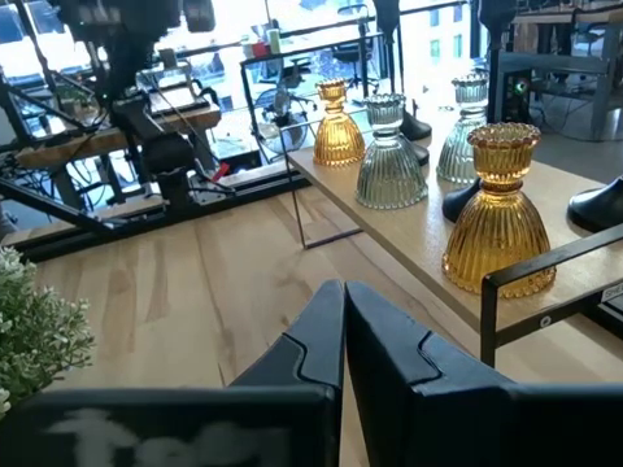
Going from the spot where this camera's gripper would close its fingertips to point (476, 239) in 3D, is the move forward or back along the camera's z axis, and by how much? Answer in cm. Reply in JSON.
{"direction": "forward", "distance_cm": 14.7}

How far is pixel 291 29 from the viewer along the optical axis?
3.942m

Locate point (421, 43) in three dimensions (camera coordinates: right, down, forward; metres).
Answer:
(1.116, -1.936, 4.291)

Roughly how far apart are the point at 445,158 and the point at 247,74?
12.806ft

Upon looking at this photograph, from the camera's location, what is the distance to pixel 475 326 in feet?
0.796

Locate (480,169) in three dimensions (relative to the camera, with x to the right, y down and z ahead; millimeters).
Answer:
(99, -37, 246)

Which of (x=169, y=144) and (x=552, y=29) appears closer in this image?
(x=169, y=144)

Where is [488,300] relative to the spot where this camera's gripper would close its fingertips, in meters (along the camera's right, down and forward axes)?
(0.081, 0.016, 0.109)

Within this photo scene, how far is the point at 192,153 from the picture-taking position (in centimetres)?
75.4

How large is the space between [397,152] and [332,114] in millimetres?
143

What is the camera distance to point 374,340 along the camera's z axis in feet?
0.253

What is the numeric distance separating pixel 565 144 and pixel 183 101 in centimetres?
258.1

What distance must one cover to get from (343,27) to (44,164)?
3.297 m

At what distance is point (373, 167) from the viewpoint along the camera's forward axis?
38.7 cm

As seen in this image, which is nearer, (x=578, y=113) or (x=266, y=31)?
(x=578, y=113)

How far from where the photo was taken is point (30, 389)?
11.35 inches

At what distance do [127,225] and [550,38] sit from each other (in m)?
3.708

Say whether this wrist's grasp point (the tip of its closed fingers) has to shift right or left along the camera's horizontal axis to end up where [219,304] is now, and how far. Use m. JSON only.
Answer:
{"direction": "left", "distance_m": 0.127}

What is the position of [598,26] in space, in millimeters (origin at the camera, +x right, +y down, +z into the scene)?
(2095, -1508, 3051)

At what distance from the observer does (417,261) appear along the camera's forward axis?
0.297 m

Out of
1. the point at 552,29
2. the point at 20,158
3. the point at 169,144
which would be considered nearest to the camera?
the point at 169,144

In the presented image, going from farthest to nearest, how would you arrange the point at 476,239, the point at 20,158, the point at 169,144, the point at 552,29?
the point at 552,29 → the point at 20,158 → the point at 169,144 → the point at 476,239

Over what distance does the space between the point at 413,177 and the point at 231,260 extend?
1.127ft

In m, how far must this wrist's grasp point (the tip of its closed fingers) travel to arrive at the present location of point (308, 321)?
0.030

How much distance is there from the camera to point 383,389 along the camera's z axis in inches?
2.88

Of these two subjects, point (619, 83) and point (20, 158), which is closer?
point (20, 158)

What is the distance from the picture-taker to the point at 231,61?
3.881 meters
